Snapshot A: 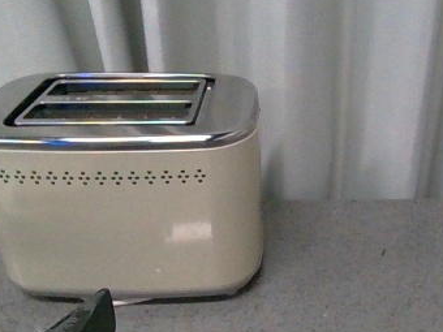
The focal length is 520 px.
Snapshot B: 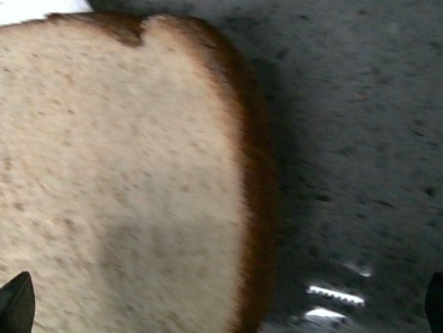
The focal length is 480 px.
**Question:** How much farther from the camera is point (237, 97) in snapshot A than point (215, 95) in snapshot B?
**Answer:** 38.2 cm.

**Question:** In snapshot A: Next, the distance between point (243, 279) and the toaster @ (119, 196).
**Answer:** About 14.9 cm.

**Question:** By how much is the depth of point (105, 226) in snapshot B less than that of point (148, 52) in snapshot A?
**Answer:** 47.8 cm.

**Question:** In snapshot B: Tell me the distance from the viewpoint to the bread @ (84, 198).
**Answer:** About 12.5 cm.

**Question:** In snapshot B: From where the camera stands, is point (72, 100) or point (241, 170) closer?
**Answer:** Point (241, 170).

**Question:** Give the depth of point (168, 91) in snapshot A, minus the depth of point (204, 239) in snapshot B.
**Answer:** 40.5 cm.

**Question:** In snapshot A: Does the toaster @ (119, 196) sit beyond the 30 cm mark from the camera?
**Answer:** Yes.

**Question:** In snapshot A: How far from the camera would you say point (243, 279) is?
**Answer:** About 50.3 cm.

